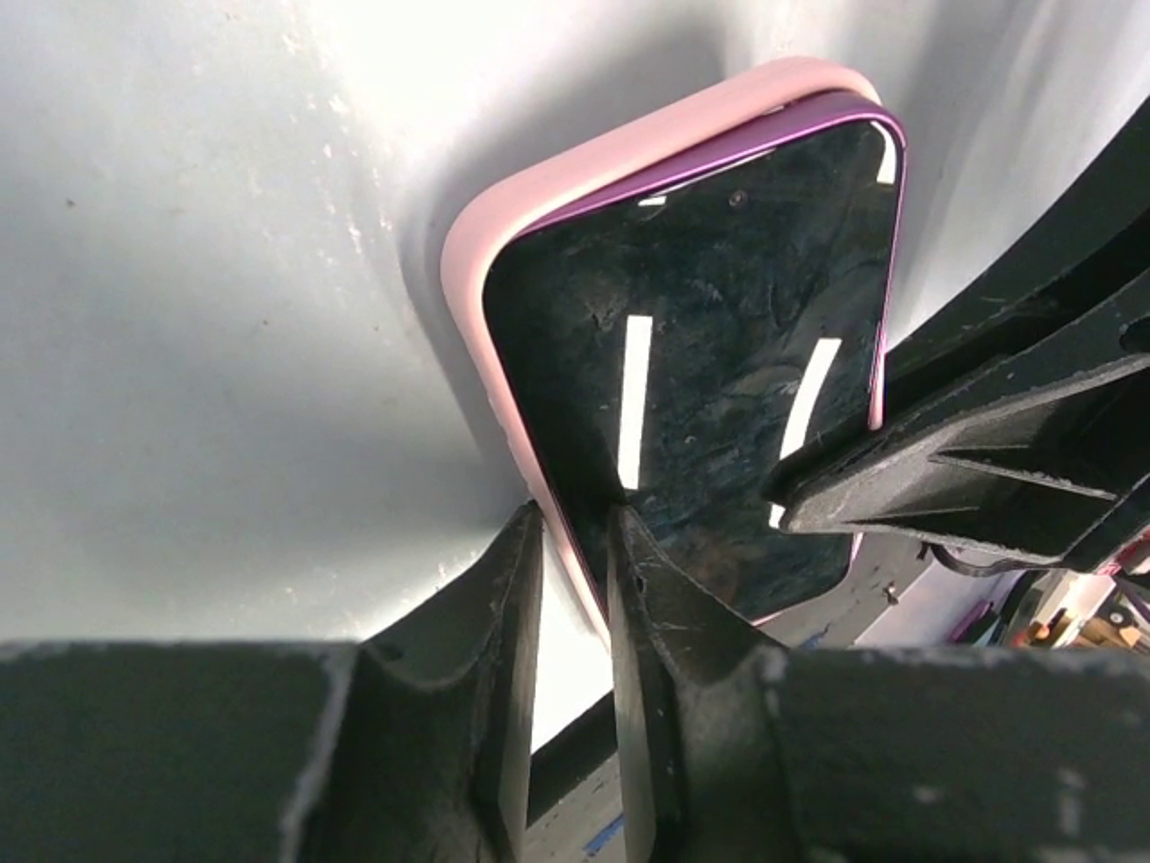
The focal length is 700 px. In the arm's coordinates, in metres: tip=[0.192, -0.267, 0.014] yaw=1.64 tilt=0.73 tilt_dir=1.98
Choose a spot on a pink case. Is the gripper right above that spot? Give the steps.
Pink case: at (516, 202)
Going straight down, the gripper lands at: (572, 520)
Gap right in the image ≈ -0.011 m
Gap up in the image ≈ 0.072 m
Image right, in the arm's axes = (cos(yaw), sin(yaw)) = (cos(1.64), sin(1.64)) = (-0.069, 0.998)
Image up, in the arm's axes = (-sin(yaw), cos(yaw)) = (-0.998, -0.069)
Move = gap right × image right + gap up × image up = -0.011 × (-0.069, 0.998) + 0.072 × (-0.998, -0.069) = (-0.071, -0.016) m
New position = tip + move = (0.192, -0.267) + (-0.071, -0.016) = (0.121, -0.283) m
Distance to move = √((-0.071)² + (-0.016)²) = 0.073 m
Lined up (within 0.02 m)? 0.073 ≥ 0.02, so no
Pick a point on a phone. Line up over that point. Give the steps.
Phone: at (672, 322)
Going straight down, the gripper lands at: (572, 520)
Gap right in the image ≈ 0.012 m
Gap up in the image ≈ 0.048 m
Image right, in the arm's axes = (cos(yaw), sin(yaw)) = (cos(1.64), sin(1.64)) = (-0.069, 0.998)
Image up, in the arm's axes = (-sin(yaw), cos(yaw)) = (-0.998, -0.069)
Move = gap right × image right + gap up × image up = 0.012 × (-0.069, 0.998) + 0.048 × (-0.998, -0.069) = (-0.049, 0.009) m
New position = tip + move = (0.192, -0.267) + (-0.049, 0.009) = (0.143, -0.258) m
Distance to move = √((-0.049)² + 0.009²) = 0.050 m
Lined up before moving (within 0.02 m)? 0.050 ≥ 0.02, so no
